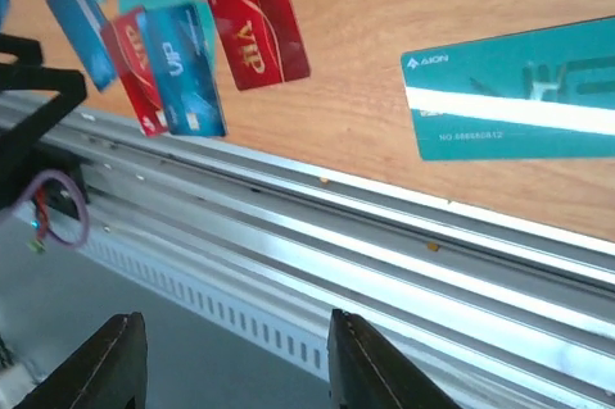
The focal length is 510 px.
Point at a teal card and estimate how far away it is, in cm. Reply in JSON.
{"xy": [550, 92], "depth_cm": 19.8}
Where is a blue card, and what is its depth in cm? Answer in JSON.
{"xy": [173, 35], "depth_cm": 31.9}
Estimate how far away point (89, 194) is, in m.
0.475
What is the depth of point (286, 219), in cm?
32.0
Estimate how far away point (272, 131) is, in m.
0.300
